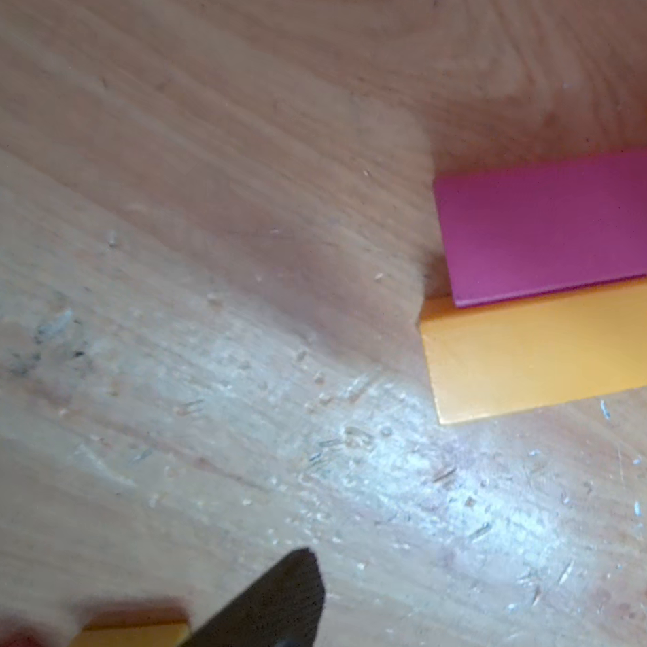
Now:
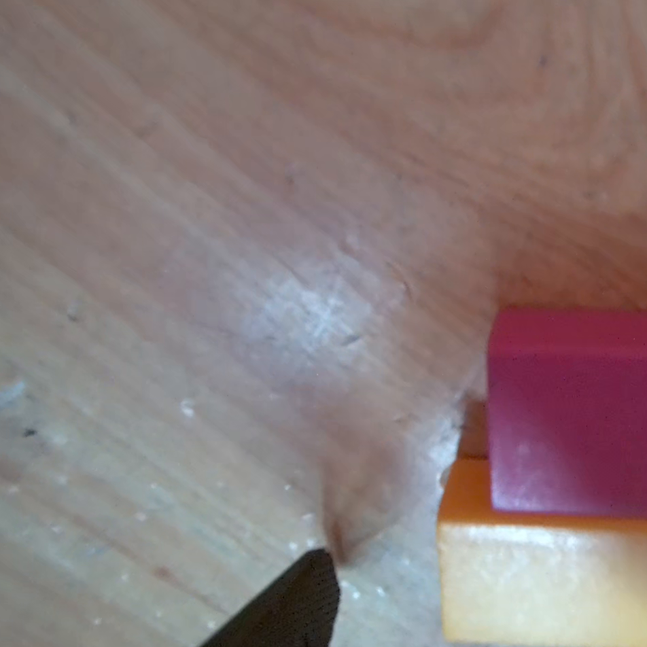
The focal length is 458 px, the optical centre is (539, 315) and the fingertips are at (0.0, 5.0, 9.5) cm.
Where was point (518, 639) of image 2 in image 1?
[491, 410]
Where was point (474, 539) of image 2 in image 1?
[448, 337]
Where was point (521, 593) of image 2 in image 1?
[487, 371]
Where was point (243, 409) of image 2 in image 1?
[257, 295]
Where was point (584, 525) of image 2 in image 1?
[520, 307]
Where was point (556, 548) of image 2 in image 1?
[504, 328]
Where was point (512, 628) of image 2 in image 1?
[485, 402]
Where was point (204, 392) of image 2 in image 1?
[225, 287]
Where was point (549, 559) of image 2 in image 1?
[502, 339]
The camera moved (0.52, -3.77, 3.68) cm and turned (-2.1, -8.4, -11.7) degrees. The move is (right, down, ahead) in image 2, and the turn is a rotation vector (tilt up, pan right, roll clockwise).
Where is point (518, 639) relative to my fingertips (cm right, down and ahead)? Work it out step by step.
Match in image 1: (491, 410)
Lens distortion: small
Corrected for the turn = (491, 410) rotated by (2.1, 8.4, 11.7) degrees = (542, 387)
Shift in y = 387 - 639 = -252 px
Pixels from centre = 387 - 315 = 72 px
Depth = (focal length * move down - pixels from centre * move ahead) / shift = (458 * (-3.77) - 72 * 3.68) / (-252) = (-1726.66 - 264.96) / (-252) = -1991.62 / (-252) = 7.9 cm
Right of the camera ≈ -0.4 cm
Down from the camera ≈ 5.3 cm
From the fingertips = (right, down, depth) - fingertips = (-0.4, 5.3, 7.9) - (0.0, 5.0, 9.5) = (-0.4, 0.3, -1.6) cm
Would closing now pinch that exact spot? yes
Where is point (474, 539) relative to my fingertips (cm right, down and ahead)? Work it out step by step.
Match in image 1: (448, 337)
Lens distortion: small
Corrected for the turn = (448, 337) rotated by (2.1, 8.4, 11.7) degrees = (515, 308)
Shift in y = 308 - 539 = -231 px
Pixels from centre = 308 - 315 = -7 px
Depth = (focal length * move down - pixels from centre * move ahead) / shift = (458 * (-3.77) - (-7) * 3.68) / (-231) = (-1726.66 - (-25.76)) / (-231) = -1700.9 / (-231) = 7.4 cm
Right of the camera ≈ -1.0 cm
Down from the camera ≈ 3.4 cm
From the fingertips = (right, down, depth) - fingertips = (-1.0, 3.4, 7.4) - (0.0, 5.0, 9.5) = (-1.0, -1.6, -2.1) cm
Would closing now pinch that exact spot? no
